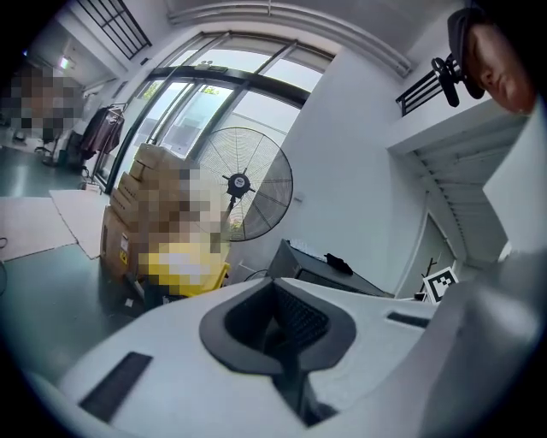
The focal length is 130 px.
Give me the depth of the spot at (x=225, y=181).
About 82.3 cm.
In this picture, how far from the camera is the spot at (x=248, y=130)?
About 78.3 cm.
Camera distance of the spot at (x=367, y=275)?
About 128.0 cm.
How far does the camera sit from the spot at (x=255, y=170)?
About 86.7 cm.
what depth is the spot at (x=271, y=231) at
About 117.4 cm.
